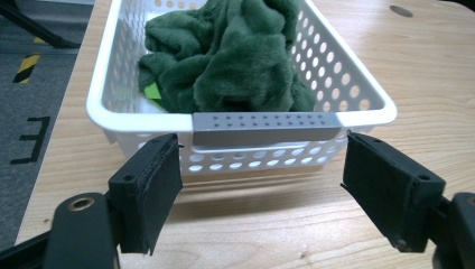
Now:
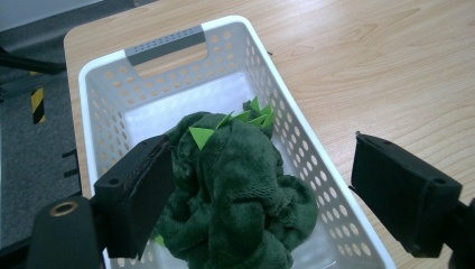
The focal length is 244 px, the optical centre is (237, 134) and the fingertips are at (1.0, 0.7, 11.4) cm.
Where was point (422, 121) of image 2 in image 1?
[408, 95]
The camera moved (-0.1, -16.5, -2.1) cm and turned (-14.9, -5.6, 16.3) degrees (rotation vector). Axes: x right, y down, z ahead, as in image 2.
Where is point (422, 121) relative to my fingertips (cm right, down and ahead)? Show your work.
Same point in image 1: (408, 95)
Lens distortion: small
Corrected for the turn = (408, 95) rotated by (14.9, 5.6, -16.3) degrees = (437, -42)
Shift in y = -42 - 121 = -163 px
Pixels from centre = -42 - 134 = -176 px
Depth = (focal length * move down - pixels from centre * move ahead) / shift = (244 * (-16.5) - (-176) * (-2.1)) / (-163) = (-4026 - 369.6) / (-163) = -4395.6 / (-163) = 27.0 cm
Right of the camera ~ 20.7 cm
Down from the camera ~ -1.5 cm
Offset = (right, down, depth) - fingertips = (20.7, -1.5, 27.0) - (1.0, 0.7, 11.4) = (19.7, -2.2, 15.6) cm
Between the fingers? no
